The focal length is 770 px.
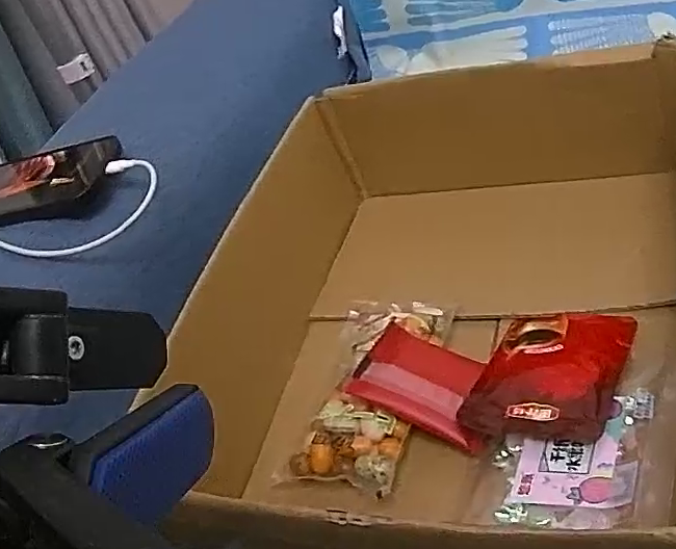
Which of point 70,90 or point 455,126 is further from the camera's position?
point 70,90

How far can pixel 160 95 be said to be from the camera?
63.6cm

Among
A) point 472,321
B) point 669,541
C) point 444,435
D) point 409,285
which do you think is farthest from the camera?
point 409,285

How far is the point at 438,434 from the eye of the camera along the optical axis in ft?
1.334

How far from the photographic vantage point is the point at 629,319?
1.406ft

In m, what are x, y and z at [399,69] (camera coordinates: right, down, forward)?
(0.063, -0.217, 0.806)

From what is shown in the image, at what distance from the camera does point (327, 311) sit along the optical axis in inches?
21.13

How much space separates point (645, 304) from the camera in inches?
16.92

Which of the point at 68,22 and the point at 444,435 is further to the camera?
the point at 68,22

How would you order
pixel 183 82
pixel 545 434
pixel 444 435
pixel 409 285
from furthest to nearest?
1. pixel 183 82
2. pixel 409 285
3. pixel 444 435
4. pixel 545 434

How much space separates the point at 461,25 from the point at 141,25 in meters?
0.625

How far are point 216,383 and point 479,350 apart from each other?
15.8cm

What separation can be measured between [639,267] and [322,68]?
0.409 m

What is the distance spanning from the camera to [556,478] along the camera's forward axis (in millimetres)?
354

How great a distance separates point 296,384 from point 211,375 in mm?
75

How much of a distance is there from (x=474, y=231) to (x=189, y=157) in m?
0.225

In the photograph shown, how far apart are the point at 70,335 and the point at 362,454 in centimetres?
28.5

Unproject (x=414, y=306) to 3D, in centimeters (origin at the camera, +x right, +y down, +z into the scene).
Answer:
(4.7, 2.0, 48.6)

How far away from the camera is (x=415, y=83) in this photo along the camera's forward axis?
532 mm

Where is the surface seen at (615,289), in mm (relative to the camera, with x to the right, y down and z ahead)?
(167, 10, 451)

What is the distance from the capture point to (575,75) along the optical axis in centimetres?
48.1

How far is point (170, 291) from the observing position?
1.789ft
